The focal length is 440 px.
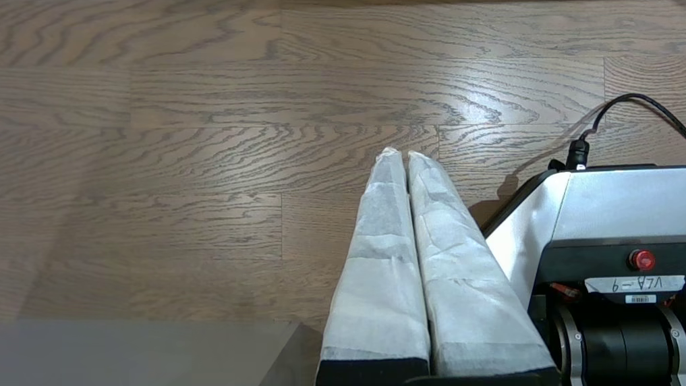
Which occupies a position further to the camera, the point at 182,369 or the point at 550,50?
the point at 550,50

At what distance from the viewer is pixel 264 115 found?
86.9 cm

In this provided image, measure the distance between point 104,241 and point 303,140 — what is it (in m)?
0.452

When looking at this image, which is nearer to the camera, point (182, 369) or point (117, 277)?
point (182, 369)

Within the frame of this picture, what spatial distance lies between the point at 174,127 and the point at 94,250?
0.964 feet

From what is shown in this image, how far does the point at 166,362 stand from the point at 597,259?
2.073 feet

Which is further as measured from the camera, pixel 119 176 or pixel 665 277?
pixel 119 176

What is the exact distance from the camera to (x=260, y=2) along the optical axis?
2.866 feet

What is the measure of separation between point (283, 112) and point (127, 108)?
31.8 centimetres

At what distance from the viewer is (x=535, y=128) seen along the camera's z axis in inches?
32.10

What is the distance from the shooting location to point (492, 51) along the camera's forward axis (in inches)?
32.52

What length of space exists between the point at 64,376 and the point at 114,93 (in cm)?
53.9

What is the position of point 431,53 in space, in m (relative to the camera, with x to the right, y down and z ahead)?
(0.173, -0.271, 0.838)

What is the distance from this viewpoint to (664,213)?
1.815ft

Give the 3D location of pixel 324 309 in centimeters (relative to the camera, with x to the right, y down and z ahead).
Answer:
(-3.6, 22.7, 85.1)

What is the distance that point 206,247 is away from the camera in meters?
0.874

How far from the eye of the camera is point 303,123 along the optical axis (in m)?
0.861

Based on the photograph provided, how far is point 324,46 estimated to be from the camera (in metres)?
0.860

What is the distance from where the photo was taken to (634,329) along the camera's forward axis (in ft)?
1.966

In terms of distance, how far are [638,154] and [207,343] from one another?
33.69 inches

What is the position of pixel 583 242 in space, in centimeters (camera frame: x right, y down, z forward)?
(32.2, 6.7, 56.5)
